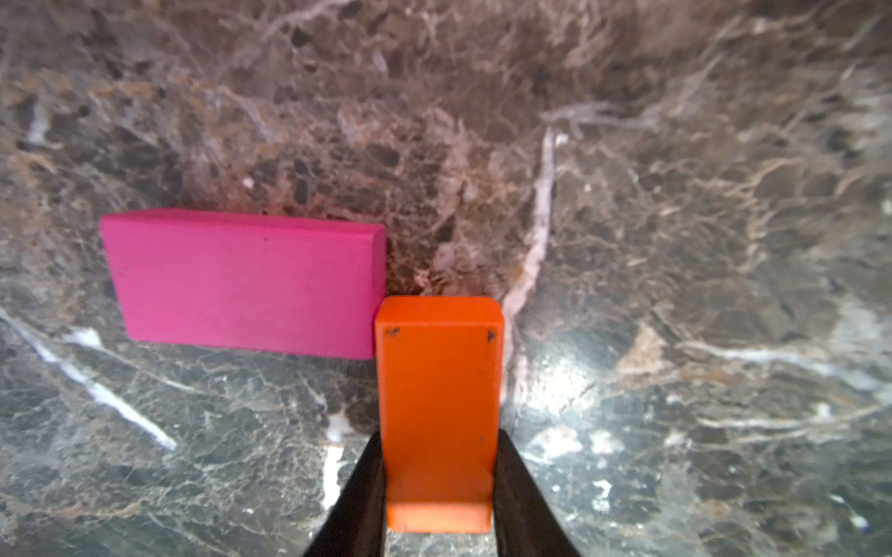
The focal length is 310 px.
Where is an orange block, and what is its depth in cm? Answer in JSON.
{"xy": [438, 337], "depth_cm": 7.0}
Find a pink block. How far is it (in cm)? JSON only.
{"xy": [221, 279], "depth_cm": 7.0}
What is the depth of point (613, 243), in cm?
7.8
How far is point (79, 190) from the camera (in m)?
0.08
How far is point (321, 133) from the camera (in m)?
0.07
